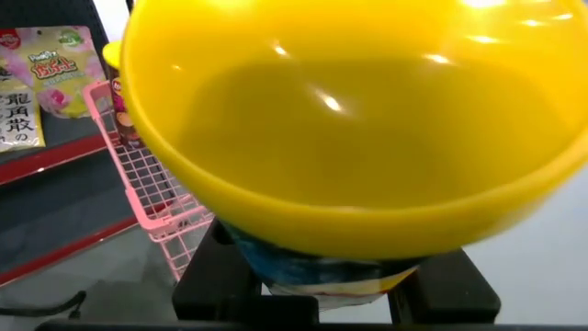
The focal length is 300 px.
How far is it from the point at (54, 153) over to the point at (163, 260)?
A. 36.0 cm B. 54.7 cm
B
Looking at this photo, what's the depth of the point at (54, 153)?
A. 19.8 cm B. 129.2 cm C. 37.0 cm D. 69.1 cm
D
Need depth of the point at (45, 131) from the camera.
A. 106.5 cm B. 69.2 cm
B
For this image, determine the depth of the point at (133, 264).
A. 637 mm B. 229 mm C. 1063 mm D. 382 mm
C
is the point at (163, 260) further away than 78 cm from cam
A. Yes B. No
A
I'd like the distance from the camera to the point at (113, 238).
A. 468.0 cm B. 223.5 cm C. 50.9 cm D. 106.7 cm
D
